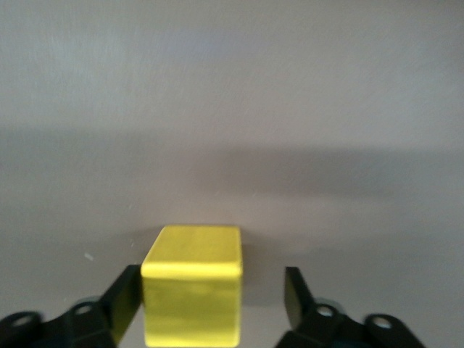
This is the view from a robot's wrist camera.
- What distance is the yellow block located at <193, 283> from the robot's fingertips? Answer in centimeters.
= 3.2
